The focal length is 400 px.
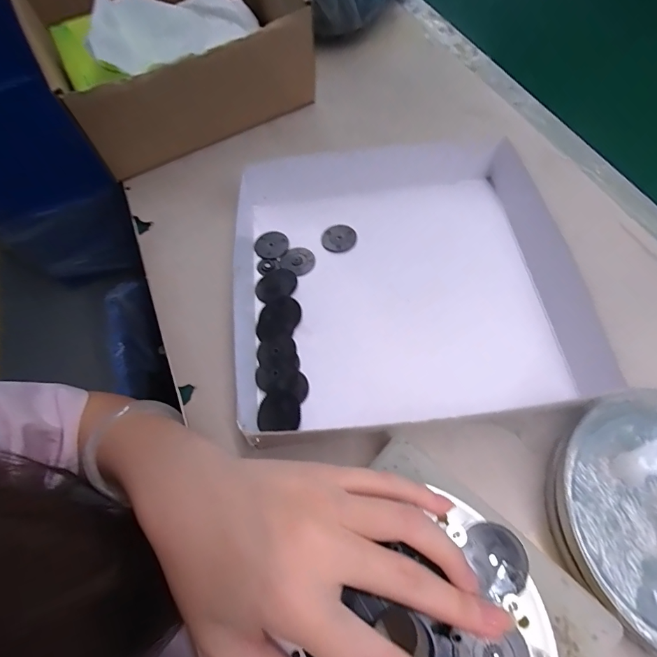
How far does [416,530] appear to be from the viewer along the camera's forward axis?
0.15 metres

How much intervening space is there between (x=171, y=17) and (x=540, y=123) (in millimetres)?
329

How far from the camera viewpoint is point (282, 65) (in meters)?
0.37

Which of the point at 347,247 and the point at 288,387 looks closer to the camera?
the point at 288,387

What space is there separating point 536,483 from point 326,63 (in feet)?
1.32

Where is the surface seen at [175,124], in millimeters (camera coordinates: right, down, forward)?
(-153, -204, 402)

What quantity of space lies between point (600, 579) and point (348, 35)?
494mm

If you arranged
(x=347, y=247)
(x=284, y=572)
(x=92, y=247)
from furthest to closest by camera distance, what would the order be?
(x=92, y=247), (x=347, y=247), (x=284, y=572)

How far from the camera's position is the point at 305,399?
0.845 feet

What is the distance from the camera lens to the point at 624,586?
0.19 metres

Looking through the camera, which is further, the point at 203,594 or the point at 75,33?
the point at 75,33

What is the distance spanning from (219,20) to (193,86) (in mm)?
92

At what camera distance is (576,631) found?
0.17 metres

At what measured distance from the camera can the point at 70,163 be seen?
67.9 cm

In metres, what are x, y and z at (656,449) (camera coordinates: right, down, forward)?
(0.169, 0.062, 0.207)

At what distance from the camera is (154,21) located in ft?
1.06

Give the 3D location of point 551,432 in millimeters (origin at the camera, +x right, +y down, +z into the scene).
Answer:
(130, 61, 235)

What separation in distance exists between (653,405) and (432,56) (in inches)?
14.92

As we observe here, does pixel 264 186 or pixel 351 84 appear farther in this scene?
pixel 351 84

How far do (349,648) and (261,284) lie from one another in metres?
0.22

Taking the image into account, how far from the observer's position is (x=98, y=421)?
267 mm

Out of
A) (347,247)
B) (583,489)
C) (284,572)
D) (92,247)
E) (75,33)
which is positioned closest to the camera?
(284,572)

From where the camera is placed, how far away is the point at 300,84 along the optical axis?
404 mm
